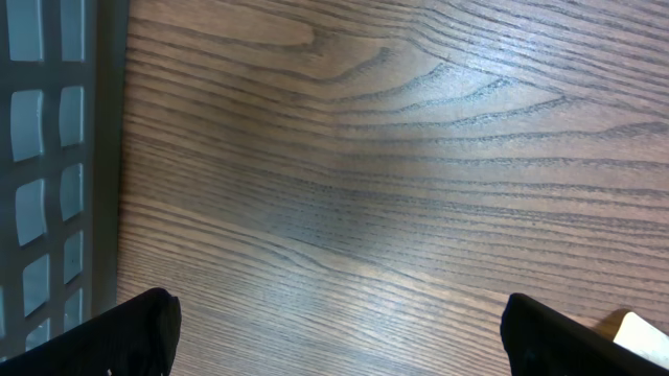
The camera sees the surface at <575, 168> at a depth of 7.2 in.
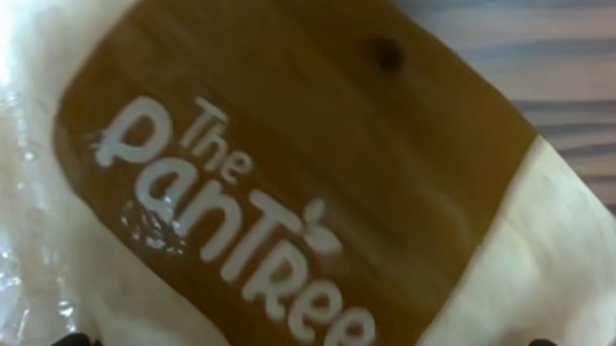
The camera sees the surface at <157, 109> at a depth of 4.2 in.
